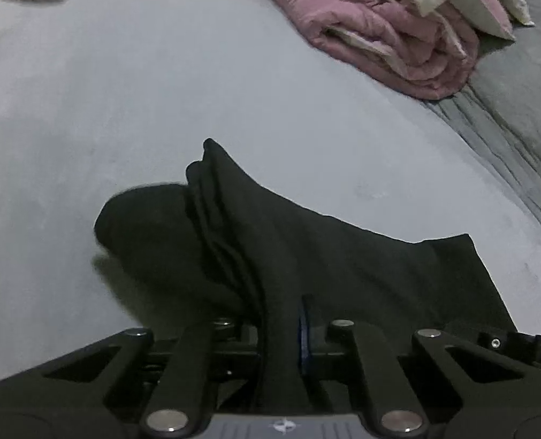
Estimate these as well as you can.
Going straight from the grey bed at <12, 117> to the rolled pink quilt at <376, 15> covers 0.863 m.
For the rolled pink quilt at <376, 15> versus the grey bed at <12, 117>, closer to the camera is the grey bed.
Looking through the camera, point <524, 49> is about 0.901 m away.
